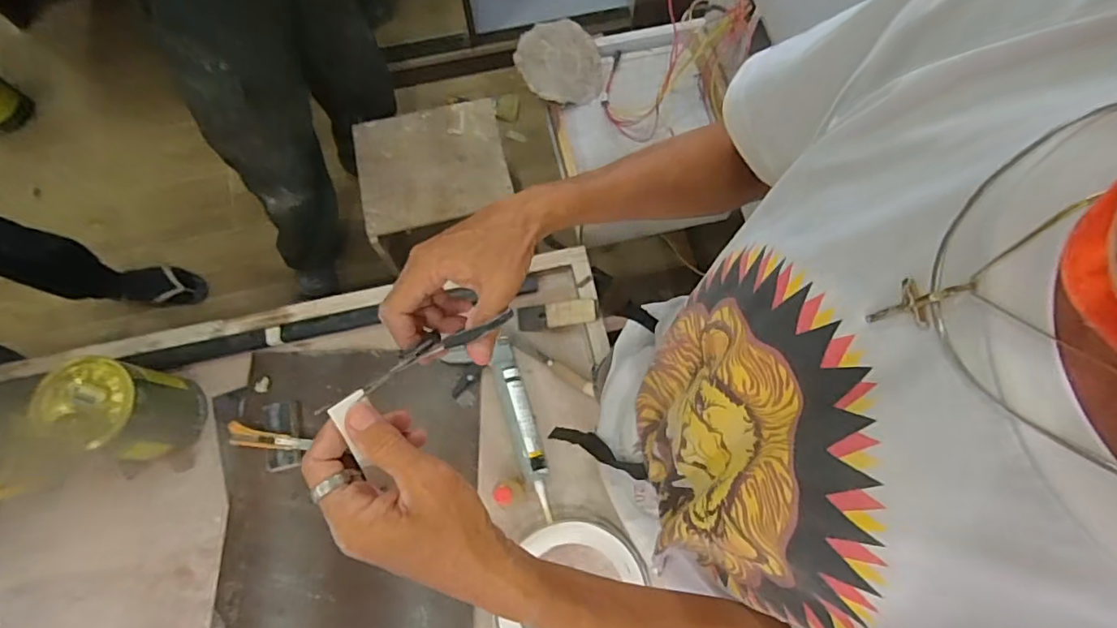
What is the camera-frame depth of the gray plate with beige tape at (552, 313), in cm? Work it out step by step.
Opposite edges: (517, 321), (596, 309)
Physical size across the line of sight ≈ 16.3 cm
Apparent size = √((596 − 517)² + (321 − 309)²) = 80 px
Focal length ≈ 540 px
Distance from the camera = focal length × physical size / apparent size = 540 × 16.3 / 80 = 110.0 cm
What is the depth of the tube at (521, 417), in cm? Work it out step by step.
Opposite edges: (497, 339), (553, 521)
Physical size across the line of sight ≈ 36.5 cm
Apparent size = √((553 − 497)² + (521 − 339)²) = 190 px
Distance from the camera = focal length × physical size / apparent size = 540 × 36.5 / 190 = 103.7 cm
